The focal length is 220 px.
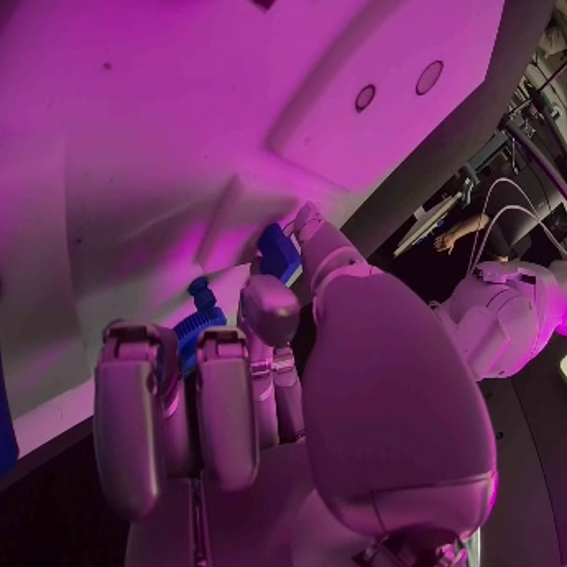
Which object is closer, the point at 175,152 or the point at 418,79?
the point at 175,152

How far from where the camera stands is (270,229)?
0.127 metres

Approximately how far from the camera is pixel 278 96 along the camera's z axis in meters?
0.075

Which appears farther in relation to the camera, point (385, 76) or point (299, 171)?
point (299, 171)

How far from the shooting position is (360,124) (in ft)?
0.331

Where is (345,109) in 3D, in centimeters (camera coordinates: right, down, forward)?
(2.6, -6.4, 8.7)

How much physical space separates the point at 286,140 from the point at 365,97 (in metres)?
0.042

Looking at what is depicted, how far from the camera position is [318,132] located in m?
0.091

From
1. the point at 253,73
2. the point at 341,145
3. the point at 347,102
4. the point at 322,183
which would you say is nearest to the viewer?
the point at 253,73

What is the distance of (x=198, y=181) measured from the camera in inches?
3.30

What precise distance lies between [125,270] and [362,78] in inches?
4.76

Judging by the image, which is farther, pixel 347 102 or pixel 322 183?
pixel 322 183

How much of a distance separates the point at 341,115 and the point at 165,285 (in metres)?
0.113

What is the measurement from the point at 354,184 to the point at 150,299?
147mm

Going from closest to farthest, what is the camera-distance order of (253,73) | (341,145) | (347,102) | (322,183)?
(253,73) < (347,102) < (341,145) < (322,183)

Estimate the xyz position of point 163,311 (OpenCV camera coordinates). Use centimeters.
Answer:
(-7.9, 1.3, 13.5)

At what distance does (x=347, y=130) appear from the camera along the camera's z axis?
10.0 cm

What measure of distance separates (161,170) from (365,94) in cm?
8.8

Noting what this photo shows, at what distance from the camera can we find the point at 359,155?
0.411 feet

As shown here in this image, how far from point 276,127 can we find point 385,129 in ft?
0.246

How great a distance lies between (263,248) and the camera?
0.129 metres

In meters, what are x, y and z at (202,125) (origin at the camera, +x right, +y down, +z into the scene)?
(-0.028, -0.043, 0.068)

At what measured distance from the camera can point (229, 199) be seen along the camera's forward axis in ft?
0.326
